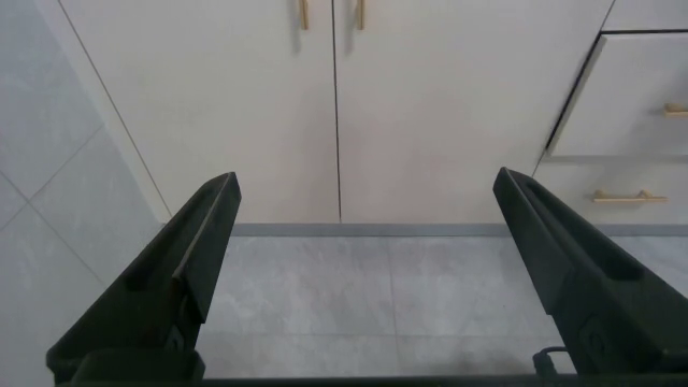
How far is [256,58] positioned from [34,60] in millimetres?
316

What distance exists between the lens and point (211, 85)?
1.982ft

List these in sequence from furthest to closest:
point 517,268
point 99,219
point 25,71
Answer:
point 517,268 → point 99,219 → point 25,71

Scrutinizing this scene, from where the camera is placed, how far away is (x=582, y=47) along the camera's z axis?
0.555 m

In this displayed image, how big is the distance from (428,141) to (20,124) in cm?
65.0

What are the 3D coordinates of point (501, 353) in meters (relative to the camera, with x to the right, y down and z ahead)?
(0.355, 0.348, 0.764)

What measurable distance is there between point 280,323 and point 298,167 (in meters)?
0.374

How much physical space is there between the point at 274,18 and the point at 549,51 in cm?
44.1

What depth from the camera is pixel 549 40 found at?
1.793ft

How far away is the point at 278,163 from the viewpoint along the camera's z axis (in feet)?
2.391

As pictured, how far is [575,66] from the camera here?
22.70 inches

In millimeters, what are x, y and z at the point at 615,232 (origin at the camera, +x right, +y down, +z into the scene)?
(754, 101, 944)

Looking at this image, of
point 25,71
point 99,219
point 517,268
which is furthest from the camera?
point 517,268

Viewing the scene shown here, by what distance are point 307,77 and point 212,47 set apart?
15.8cm

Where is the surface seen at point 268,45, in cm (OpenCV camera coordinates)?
(-11.6, -23.9, 55.4)

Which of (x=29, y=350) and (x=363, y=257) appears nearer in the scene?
(x=29, y=350)

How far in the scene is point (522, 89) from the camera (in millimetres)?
607

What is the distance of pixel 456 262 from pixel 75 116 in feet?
2.896

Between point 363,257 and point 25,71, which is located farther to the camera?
point 363,257

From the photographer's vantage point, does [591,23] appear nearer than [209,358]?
Yes

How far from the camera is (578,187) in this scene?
779mm

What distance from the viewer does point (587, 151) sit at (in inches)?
27.67

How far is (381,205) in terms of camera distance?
0.821m
